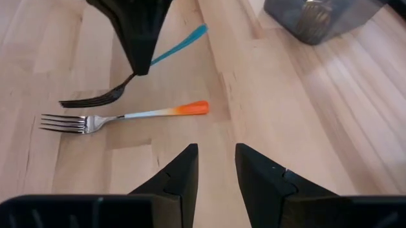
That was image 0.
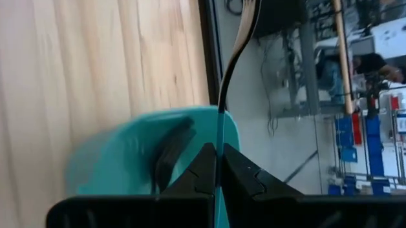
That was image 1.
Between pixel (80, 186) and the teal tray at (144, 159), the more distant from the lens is the teal tray at (144, 159).
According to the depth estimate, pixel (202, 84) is 29.9 cm from the camera.
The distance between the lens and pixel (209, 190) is 6.0 cm.
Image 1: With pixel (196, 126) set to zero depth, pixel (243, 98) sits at 176.9 cm.
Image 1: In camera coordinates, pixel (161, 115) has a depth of 16.8 cm.
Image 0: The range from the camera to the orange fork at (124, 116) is 22.7 cm.
